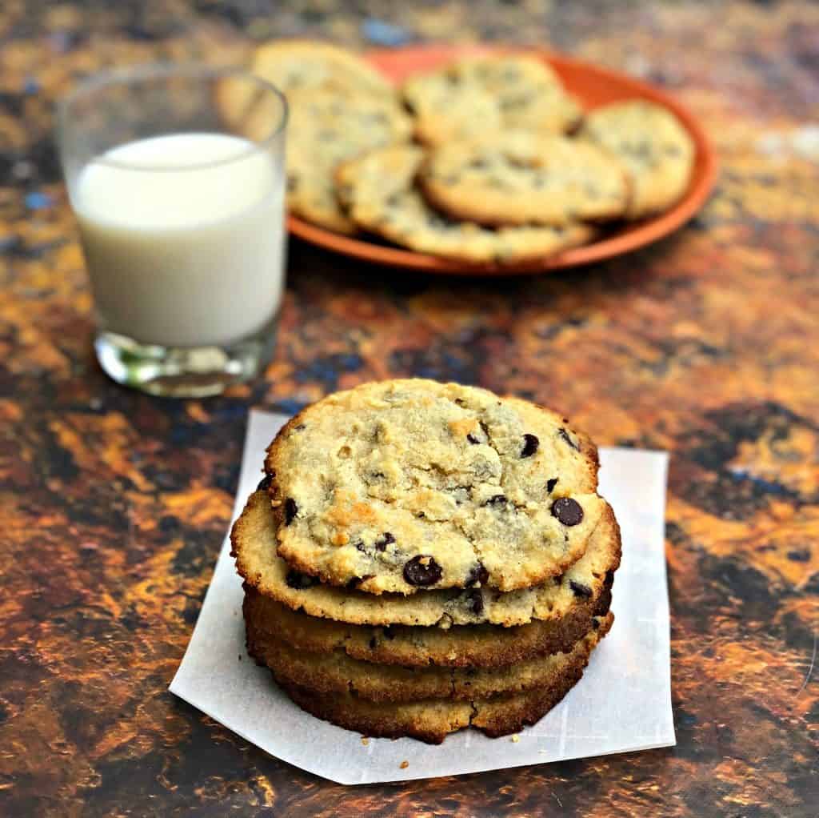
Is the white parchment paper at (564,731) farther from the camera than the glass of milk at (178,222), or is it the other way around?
the glass of milk
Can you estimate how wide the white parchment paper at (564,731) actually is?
4.3 inches
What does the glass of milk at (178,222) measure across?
2.6 inches
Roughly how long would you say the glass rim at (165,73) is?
3.0 inches
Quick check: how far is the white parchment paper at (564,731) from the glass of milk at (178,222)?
7.8 inches
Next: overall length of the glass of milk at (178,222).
4.2 inches
